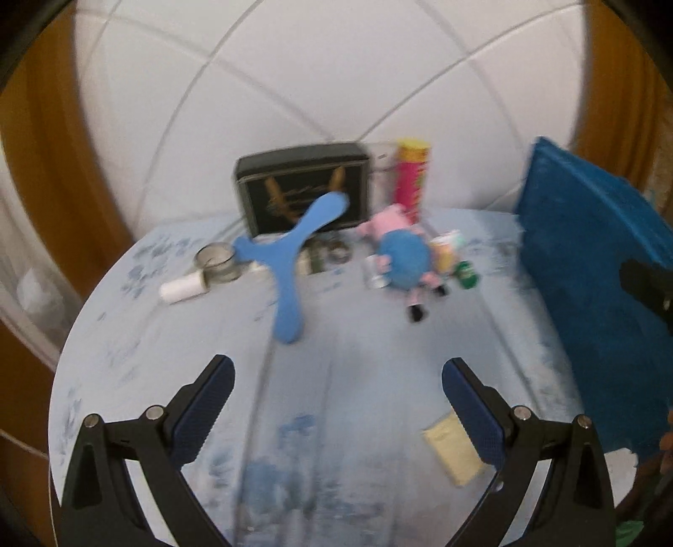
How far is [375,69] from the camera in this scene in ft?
1.378

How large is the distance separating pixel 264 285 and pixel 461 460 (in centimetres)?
44.8

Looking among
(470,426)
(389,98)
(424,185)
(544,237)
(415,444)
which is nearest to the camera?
(470,426)

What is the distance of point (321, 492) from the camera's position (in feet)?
0.817

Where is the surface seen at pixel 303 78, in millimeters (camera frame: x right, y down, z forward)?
(-69, -454, 435)

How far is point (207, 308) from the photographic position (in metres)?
0.451

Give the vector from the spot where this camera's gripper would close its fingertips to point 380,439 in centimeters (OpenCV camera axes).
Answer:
(6.1, 17.2, 16.6)

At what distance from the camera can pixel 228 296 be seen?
18.55 inches

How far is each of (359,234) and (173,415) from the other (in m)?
0.553

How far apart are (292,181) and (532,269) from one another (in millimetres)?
541

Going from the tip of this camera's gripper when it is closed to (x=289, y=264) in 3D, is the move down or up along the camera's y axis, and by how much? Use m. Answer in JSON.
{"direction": "up", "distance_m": 0.068}

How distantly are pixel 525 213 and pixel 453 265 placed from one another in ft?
0.681

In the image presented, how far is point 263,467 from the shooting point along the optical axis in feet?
0.886

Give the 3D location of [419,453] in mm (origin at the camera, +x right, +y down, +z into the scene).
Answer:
(114, 226, 277)

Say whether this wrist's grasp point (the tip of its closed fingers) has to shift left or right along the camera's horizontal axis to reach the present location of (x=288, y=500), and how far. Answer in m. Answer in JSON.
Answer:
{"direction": "left", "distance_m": 0.059}

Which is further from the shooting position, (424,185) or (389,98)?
(424,185)

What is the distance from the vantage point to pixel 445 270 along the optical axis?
453 mm

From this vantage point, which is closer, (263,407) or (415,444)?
(415,444)

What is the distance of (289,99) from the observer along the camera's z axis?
47.1cm

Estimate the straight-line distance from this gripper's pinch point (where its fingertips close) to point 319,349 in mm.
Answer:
273

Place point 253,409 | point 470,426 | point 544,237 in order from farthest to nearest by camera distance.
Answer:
point 544,237 > point 253,409 > point 470,426

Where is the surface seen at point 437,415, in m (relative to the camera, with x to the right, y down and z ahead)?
(0.146, 0.186, 0.312)

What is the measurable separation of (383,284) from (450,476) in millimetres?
344

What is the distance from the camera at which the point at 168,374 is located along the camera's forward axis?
0.357 m

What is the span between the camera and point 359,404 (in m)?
0.333

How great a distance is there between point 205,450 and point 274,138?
64.5 centimetres

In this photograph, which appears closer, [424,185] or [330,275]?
[330,275]
